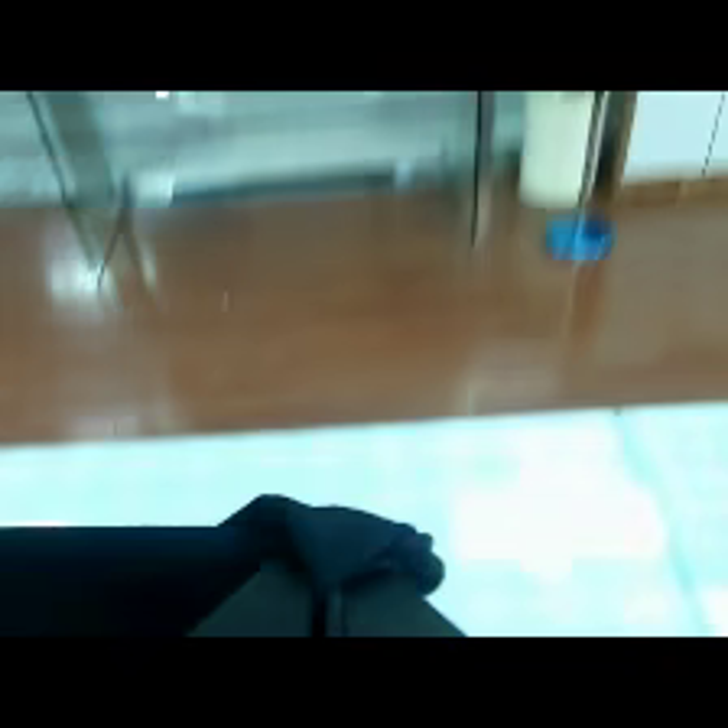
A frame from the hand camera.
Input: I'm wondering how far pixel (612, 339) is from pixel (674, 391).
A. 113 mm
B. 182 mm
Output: A. 113 mm
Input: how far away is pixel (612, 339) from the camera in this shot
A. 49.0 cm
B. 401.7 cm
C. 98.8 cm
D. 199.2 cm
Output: C. 98.8 cm
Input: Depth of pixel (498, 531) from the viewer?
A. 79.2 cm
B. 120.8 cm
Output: A. 79.2 cm
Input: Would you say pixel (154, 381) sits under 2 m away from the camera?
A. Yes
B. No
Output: A. Yes
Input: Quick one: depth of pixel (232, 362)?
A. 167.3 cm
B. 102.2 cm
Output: B. 102.2 cm
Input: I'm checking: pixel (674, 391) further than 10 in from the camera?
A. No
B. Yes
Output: B. Yes
